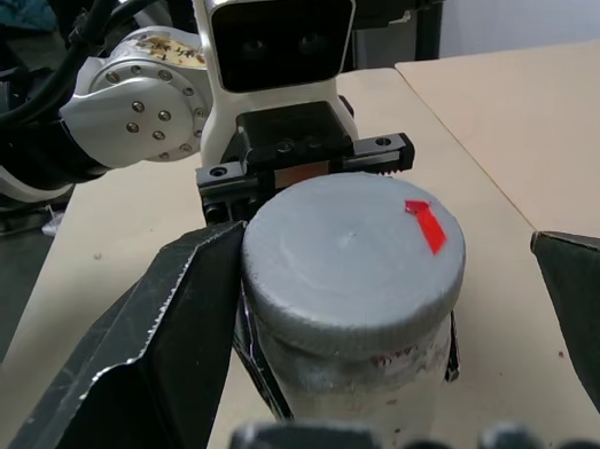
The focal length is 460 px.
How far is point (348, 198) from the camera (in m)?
0.106
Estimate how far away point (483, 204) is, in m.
0.385
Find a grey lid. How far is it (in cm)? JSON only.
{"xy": [348, 281], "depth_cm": 8.7}
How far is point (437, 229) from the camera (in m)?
0.098
